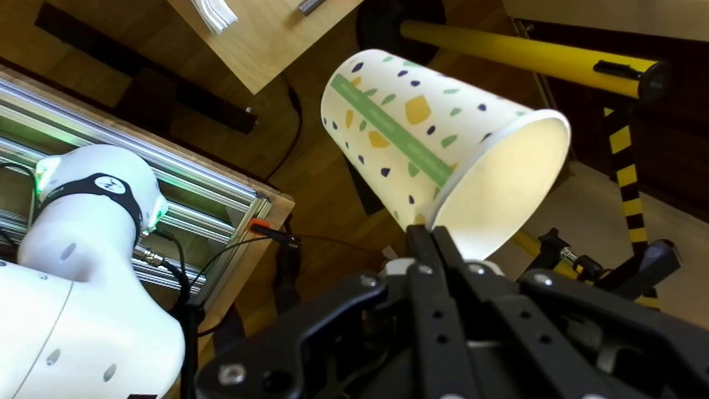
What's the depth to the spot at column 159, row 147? ~66.0 cm
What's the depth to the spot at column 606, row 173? ~203.6 cm
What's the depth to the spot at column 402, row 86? ~19.1 cm
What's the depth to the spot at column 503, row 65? ~174.9 cm
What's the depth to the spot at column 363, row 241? ~190.7 cm
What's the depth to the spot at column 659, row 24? ~108.7 cm
